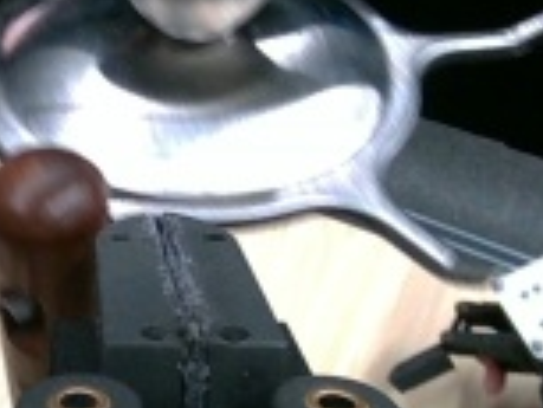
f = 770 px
How far is the spot at pixel (441, 86) from me, looking through this camera? Answer: 158 cm
Guess how far the spot at pixel (19, 264) is from the lens. Answer: 9 cm
Can you tell if the spot at pixel (260, 374) is more than 3 cm away from the camera? Yes or no? Answer: yes
distance from camera to the spot at pixel (463, 399)? Answer: 58 cm
